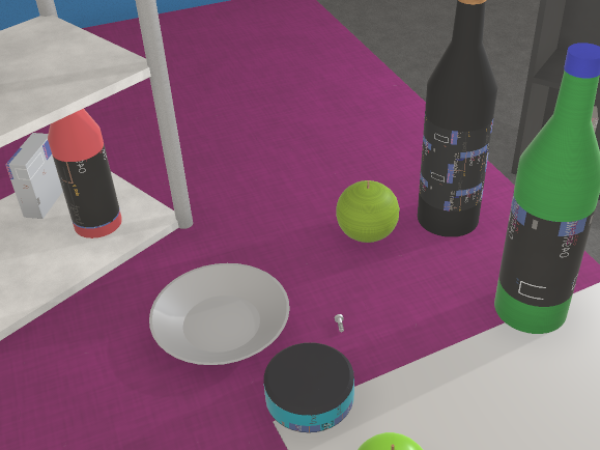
distance from the bottle @ (553, 204) to the spot at (24, 186) - 0.612 metres.
the spot at (556, 170) distance from lens - 0.650 metres.
farther object (the box @ (34, 176) | the spot at (539, 305)) - The box @ (34, 176).
depth of the spot at (478, 309) - 0.803 metres.
range to the bottle @ (553, 204) - 0.665 metres.
the spot at (389, 269) distance to camera - 0.858 metres.
the spot at (555, 354) z-depth - 0.748 metres.
lens-to-spot at (535, 194) distance - 0.670 metres.
